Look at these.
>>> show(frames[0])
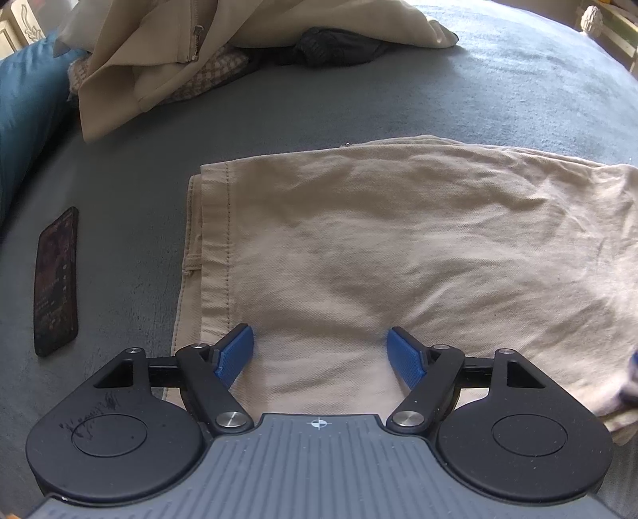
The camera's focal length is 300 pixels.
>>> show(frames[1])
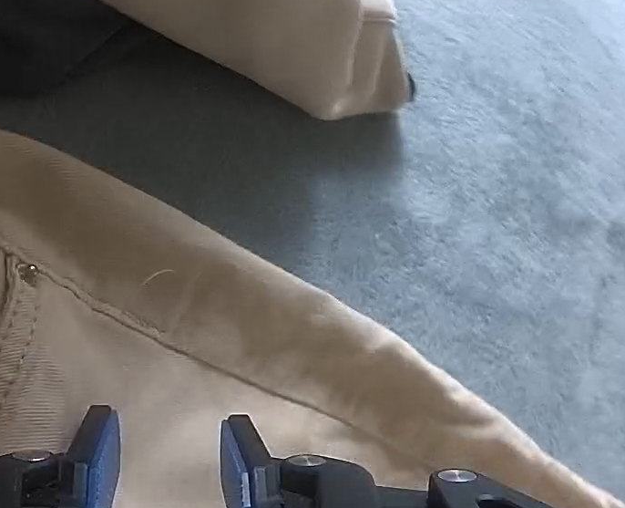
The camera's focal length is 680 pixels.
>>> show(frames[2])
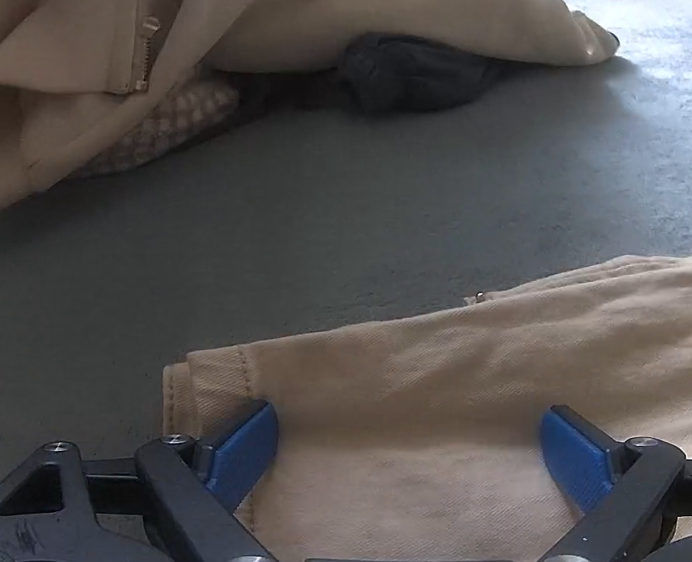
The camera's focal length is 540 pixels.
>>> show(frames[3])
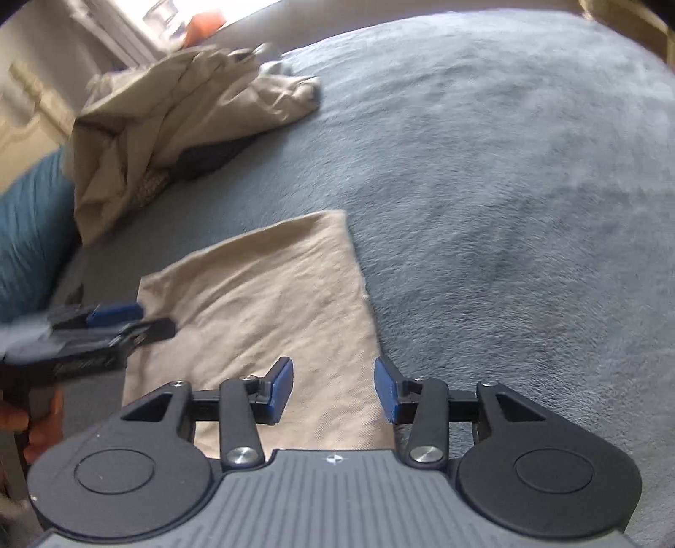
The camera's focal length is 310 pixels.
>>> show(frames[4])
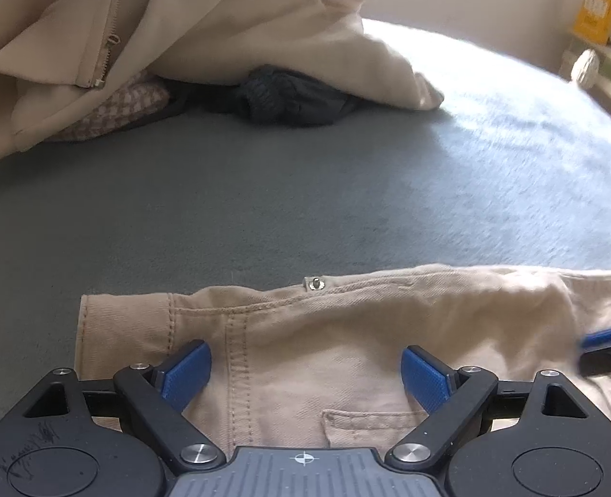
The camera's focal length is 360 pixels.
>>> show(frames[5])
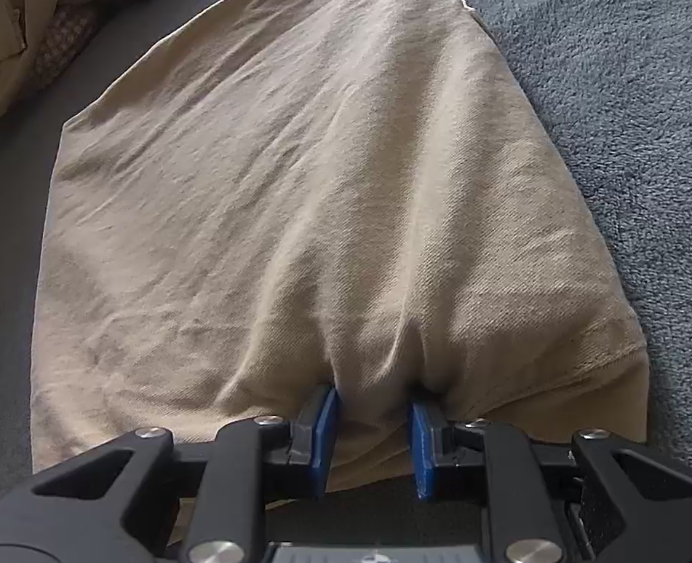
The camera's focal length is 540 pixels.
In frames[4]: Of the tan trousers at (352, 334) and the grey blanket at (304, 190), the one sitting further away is the grey blanket.
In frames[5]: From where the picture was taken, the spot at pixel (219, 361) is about 16cm away.
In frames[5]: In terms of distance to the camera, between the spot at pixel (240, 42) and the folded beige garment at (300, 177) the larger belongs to the spot at pixel (240, 42).
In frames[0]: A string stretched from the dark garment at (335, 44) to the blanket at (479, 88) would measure 17cm.
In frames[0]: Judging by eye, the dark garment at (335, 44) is 27cm from the camera.
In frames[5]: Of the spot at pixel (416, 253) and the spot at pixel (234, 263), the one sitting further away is the spot at pixel (234, 263).
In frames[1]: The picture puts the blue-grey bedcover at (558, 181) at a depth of 39cm.
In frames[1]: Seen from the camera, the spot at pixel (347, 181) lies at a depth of 27cm.
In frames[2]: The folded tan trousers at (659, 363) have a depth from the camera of 15cm.
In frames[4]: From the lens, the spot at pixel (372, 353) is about 15cm away.
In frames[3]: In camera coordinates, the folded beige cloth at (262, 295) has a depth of 23cm.
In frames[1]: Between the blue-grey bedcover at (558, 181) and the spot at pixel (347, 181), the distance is 18cm.
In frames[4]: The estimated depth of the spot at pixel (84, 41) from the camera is 21cm.
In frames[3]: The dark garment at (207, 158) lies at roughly 42cm from the camera.
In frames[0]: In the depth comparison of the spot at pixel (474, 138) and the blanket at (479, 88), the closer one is the spot at pixel (474, 138).
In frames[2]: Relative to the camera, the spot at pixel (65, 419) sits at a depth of 20cm.
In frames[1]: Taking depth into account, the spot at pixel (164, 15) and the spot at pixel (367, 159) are 12cm apart.
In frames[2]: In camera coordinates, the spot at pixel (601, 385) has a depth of 15cm.
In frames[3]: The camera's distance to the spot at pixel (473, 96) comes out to 29cm.
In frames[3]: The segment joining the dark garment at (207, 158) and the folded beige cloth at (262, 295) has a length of 31cm.
